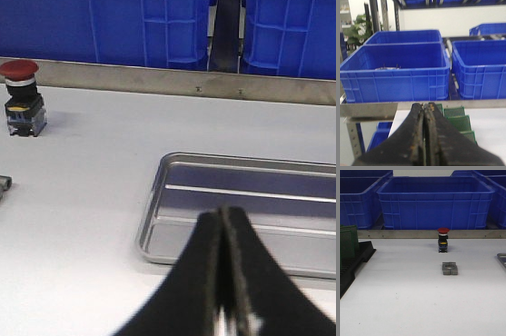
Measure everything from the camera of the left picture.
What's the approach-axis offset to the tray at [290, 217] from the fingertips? 22.9 centimeters.
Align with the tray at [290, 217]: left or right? Right.
